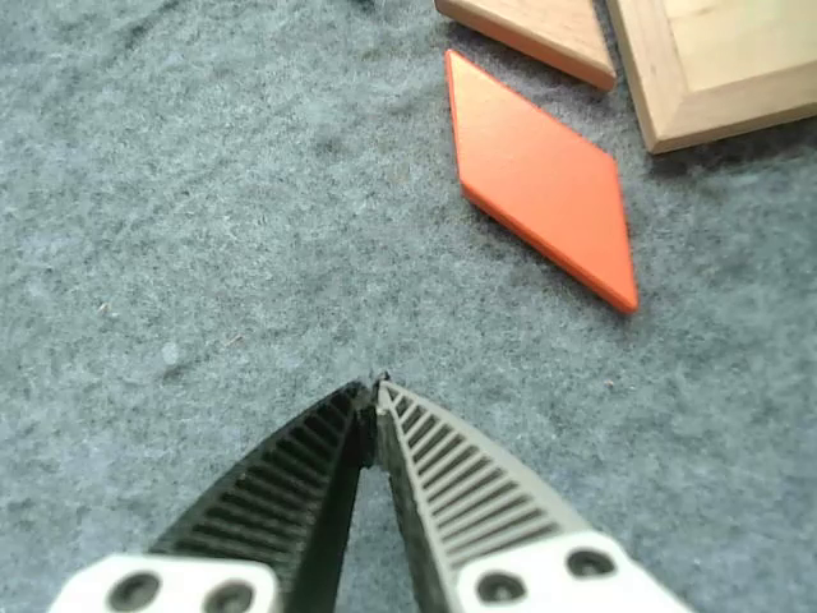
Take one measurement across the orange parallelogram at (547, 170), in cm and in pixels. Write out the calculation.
Actual span ≈ 2.6 cm
Edge pixels: (506, 228), (575, 133)
Apparent span = √((575 − 506)² + (228 − 133)²) = 117 px
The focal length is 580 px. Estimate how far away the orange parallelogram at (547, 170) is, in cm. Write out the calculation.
Depth = focal length × actual span / apparent span = 580 × 2.6 / 117 = 12.9 cm
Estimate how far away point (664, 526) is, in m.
0.127
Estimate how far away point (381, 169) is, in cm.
14.7
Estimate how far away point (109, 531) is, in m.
0.149
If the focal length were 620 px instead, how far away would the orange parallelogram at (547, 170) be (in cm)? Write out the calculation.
Depth = focal length × actual span / apparent span = 620 × 2.6 / 117 = 13.8 cm
